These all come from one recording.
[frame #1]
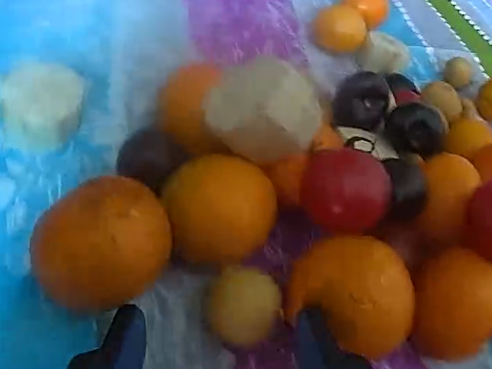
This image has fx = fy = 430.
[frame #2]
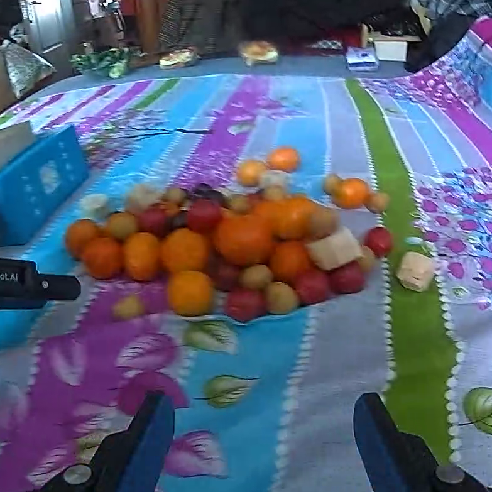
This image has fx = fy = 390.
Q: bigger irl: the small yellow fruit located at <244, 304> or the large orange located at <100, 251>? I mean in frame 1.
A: The large orange.
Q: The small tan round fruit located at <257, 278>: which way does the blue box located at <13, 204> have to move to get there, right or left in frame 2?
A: Right.
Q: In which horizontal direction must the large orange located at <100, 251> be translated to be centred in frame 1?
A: Right.
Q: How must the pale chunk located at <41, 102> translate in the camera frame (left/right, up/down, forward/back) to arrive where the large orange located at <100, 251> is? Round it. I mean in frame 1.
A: Right 0.03 m, down 0.05 m and back 0.04 m.
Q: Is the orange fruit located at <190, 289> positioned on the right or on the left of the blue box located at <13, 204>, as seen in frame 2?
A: Right.
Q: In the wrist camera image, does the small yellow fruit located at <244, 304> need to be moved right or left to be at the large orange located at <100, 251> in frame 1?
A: Left.
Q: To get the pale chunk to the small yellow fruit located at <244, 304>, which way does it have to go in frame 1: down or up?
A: Down.
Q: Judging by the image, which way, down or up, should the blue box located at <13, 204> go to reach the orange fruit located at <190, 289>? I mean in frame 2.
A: Down.
